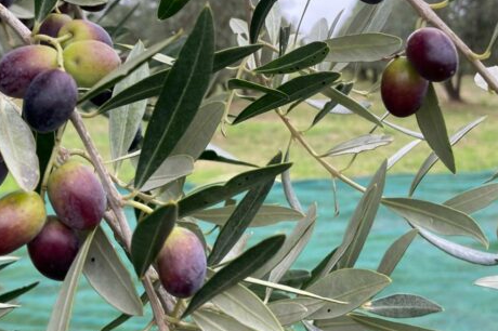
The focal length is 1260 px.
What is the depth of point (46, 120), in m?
0.345
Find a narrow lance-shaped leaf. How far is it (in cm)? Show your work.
Pixel: (178, 98)
Edge pixels: (139, 185), (210, 12)
Span in pixels = sqrt((210 - 139)^2 + (185 - 12)^2) = 187 px
Physical span ≈ 5.2 cm
Depth = focal length * physical span / span in pixels = 1260 * 5.2 / 187 = 35.0 cm
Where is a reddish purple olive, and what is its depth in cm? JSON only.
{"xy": [9, 223], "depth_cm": 35.3}
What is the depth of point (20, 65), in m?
0.365
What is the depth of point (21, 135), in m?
0.356
